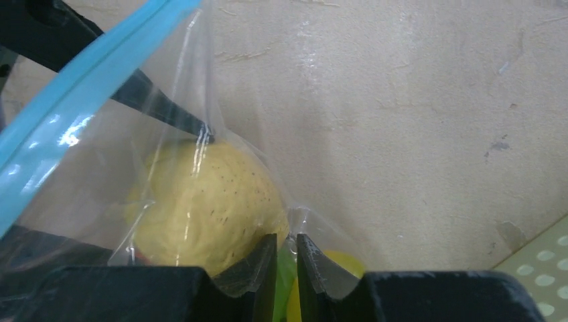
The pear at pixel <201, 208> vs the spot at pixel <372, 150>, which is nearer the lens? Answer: the pear at pixel <201, 208>
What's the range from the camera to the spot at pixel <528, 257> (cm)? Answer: roughly 18.4 centimetres
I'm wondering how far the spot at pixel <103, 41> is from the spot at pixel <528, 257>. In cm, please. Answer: roughly 25.2 centimetres
